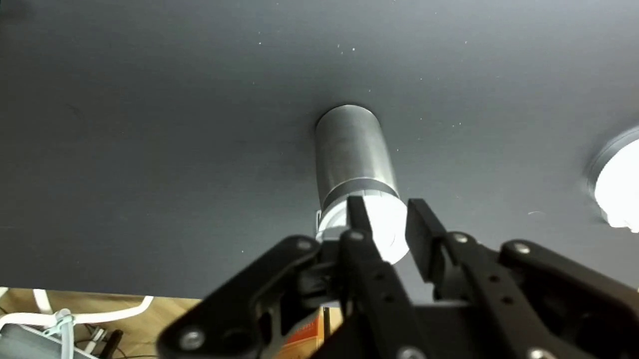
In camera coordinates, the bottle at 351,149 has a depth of 15.8 in.
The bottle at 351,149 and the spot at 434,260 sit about 10.8 in from each other.
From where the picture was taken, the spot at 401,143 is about 21.5 in away.
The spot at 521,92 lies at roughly 20.0 in from the camera.
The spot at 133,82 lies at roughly 19.5 in from the camera.
